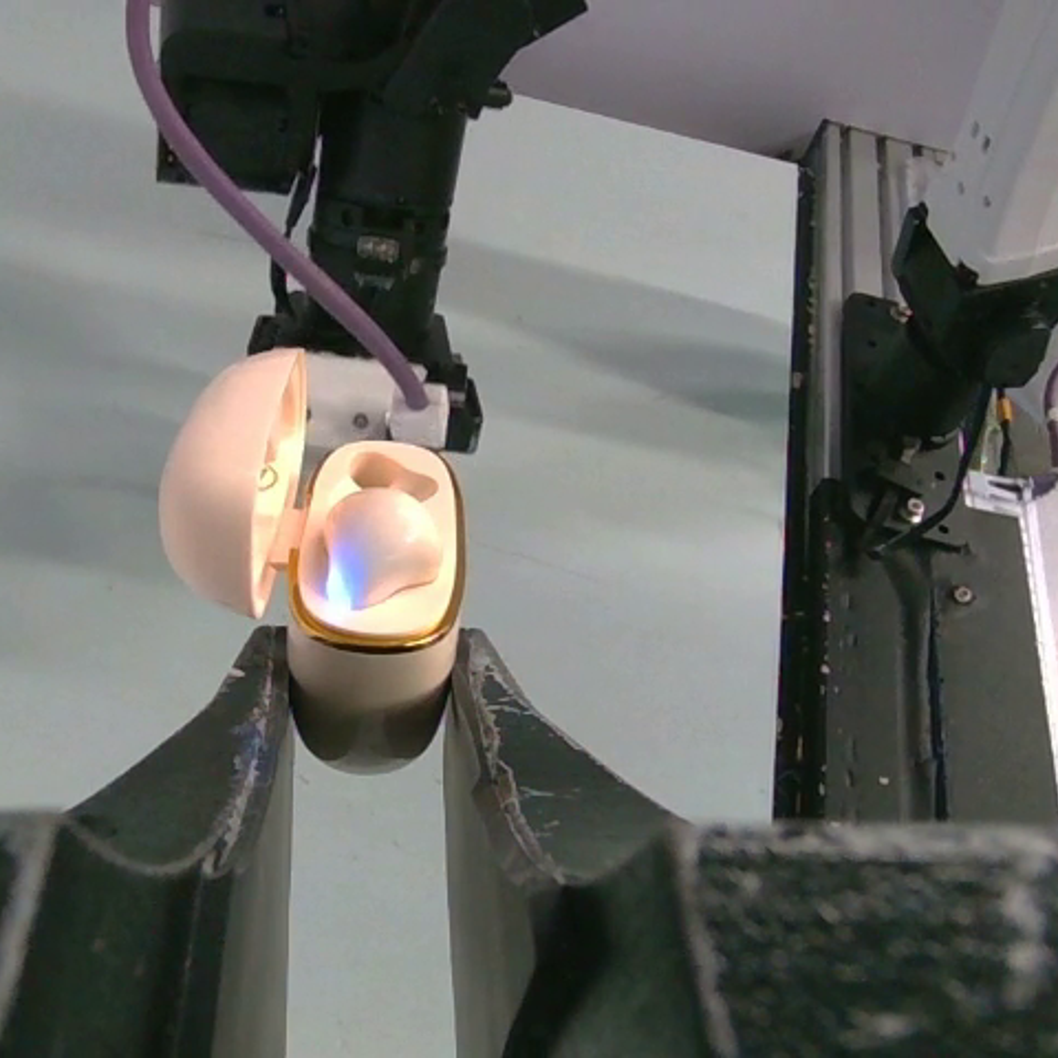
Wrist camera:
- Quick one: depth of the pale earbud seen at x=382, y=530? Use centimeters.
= 11.8
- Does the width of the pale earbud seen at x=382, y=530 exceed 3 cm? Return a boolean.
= false
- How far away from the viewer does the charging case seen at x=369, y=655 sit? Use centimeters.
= 11.5
